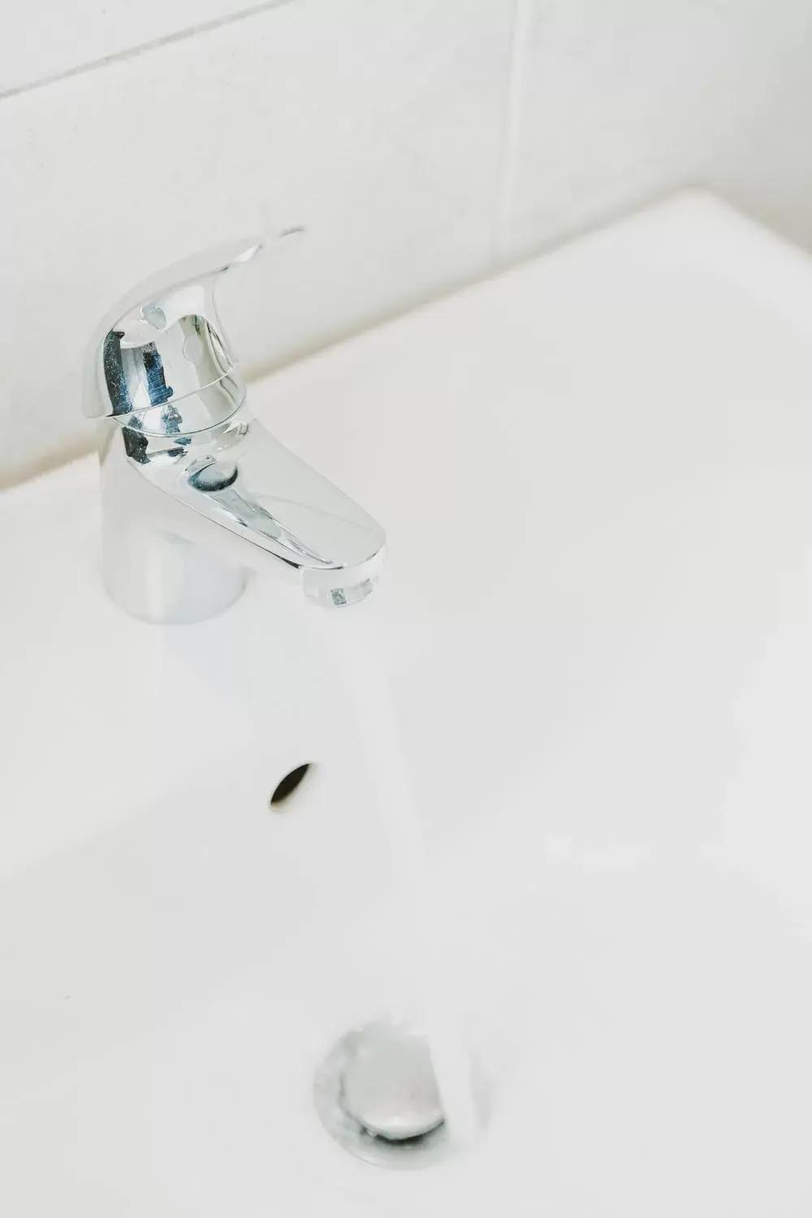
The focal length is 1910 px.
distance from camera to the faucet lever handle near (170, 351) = 23.5 inches.
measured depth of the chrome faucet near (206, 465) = 24.5 inches.
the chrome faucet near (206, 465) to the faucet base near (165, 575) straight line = 2.8 inches.
